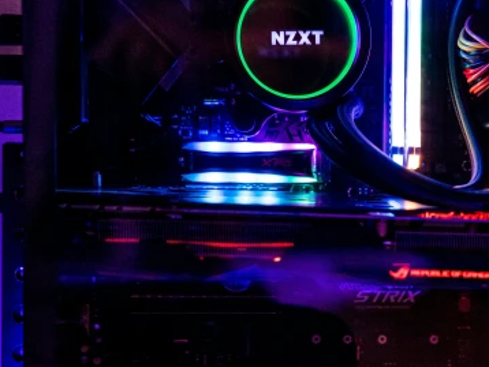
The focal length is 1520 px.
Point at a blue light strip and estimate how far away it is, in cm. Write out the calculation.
Location: (247, 148)
Opposite edges: (182, 148), (314, 148)
Size in the image = 314 - 182 = 132 px
Actual size ≈ 7.2 cm
Distance from the camera = focal length * actual size / size in the image = 1520 * 7.2 / 132 = 82.9 cm
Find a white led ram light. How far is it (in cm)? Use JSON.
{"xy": [406, 41], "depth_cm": 83.6}
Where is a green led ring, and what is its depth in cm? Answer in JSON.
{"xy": [340, 7], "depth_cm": 79.3}
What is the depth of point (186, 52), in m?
0.829
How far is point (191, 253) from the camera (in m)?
0.758
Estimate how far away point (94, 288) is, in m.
0.775
